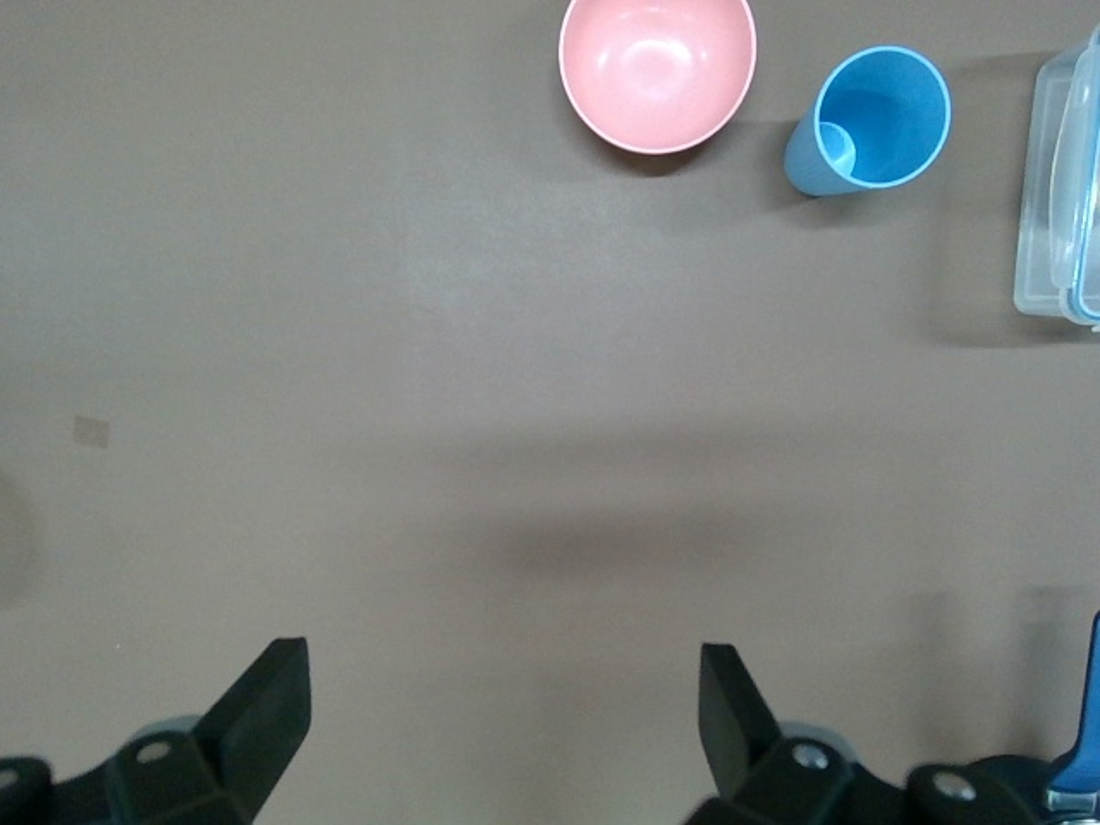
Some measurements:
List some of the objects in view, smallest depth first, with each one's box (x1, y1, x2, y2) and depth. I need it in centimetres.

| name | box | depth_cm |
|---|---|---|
| blue plastic cup | [784, 46, 950, 196] | 46.3 |
| clear plastic container | [1014, 28, 1100, 332] | 46.4 |
| pink bowl | [559, 0, 756, 155] | 49.4 |

